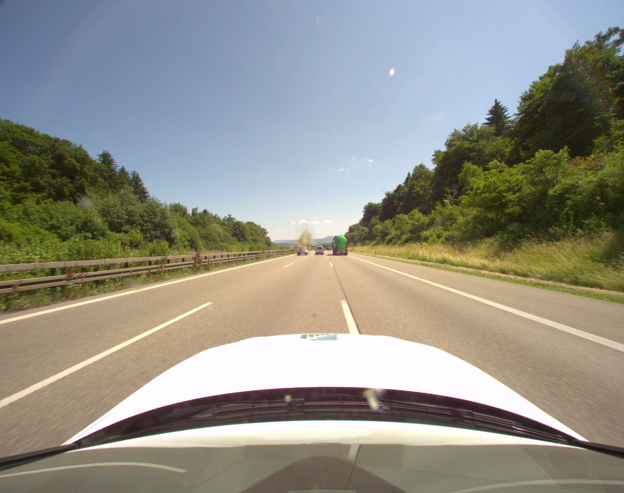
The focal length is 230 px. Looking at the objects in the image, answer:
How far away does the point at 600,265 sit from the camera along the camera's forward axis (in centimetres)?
914

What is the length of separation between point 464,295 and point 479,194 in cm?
2094

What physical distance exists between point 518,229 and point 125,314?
21.8m

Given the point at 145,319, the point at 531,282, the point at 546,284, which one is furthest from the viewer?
the point at 531,282

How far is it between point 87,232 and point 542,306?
55.0m

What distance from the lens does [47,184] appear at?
42.6 meters

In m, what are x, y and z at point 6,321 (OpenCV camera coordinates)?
(-6.62, 1.61, 4.99)

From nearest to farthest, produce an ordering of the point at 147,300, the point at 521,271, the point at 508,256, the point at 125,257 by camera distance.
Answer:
the point at 147,300
the point at 125,257
the point at 521,271
the point at 508,256

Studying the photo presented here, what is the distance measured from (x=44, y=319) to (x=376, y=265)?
16672mm

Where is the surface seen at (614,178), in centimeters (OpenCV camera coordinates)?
(1571, -345, 1230)

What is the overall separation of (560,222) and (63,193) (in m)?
69.7

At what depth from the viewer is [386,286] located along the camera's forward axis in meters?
8.80

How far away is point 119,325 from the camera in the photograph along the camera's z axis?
457 cm

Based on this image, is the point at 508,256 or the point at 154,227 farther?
the point at 154,227

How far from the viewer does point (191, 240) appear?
62454 millimetres

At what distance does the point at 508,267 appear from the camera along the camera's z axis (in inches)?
505

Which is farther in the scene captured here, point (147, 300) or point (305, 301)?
point (147, 300)

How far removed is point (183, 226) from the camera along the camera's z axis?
6285 centimetres

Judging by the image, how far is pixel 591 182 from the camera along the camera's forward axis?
13105 mm

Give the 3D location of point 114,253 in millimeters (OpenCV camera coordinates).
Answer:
(-8236, 329, 9510)

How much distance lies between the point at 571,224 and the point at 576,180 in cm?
314

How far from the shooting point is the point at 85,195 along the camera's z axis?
4768 centimetres

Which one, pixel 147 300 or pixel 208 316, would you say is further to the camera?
pixel 147 300
